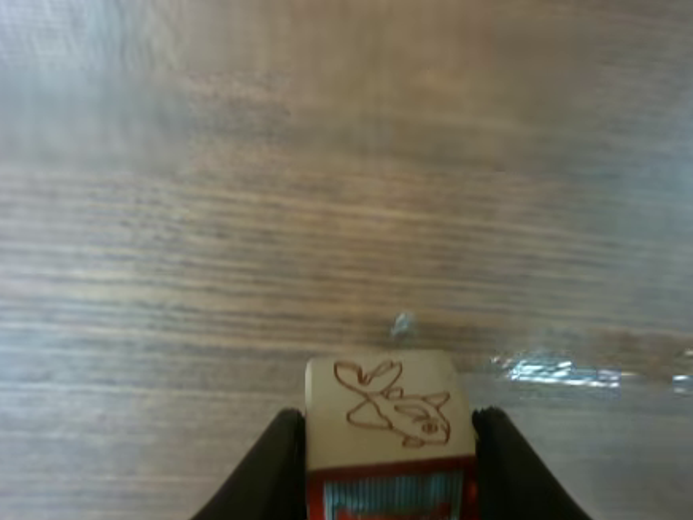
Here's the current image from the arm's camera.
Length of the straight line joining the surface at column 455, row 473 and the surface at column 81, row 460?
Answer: 11.2 cm
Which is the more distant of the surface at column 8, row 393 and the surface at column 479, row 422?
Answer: the surface at column 8, row 393
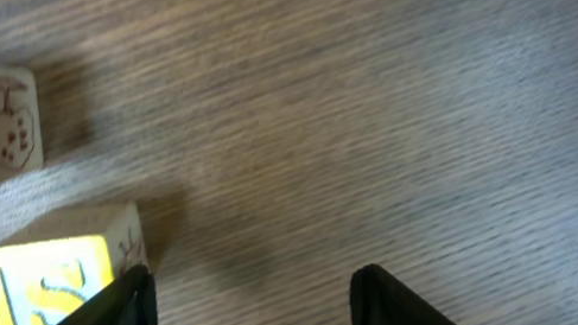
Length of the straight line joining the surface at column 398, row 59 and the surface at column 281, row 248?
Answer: 7.1 cm
